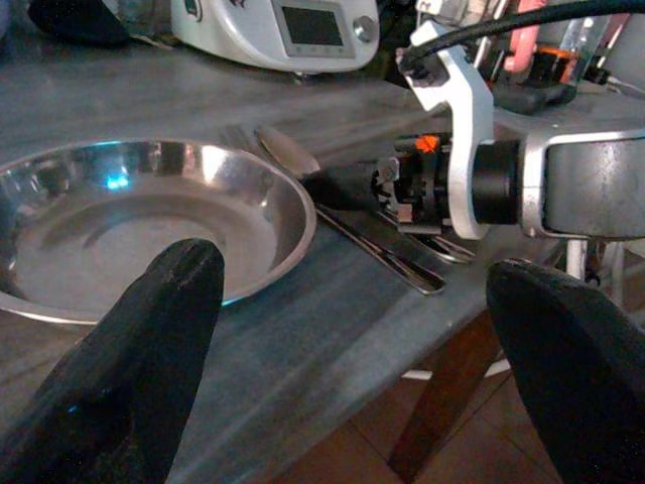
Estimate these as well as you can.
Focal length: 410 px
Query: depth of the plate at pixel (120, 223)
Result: About 22.3 cm.
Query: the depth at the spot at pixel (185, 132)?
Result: About 34.6 cm.
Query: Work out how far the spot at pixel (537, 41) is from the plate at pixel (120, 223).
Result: About 75.3 cm.
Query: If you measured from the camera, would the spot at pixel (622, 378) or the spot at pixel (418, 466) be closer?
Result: The spot at pixel (622, 378).
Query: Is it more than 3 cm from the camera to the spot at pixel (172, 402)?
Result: Yes.
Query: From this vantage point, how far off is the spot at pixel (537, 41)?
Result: About 69.9 cm.
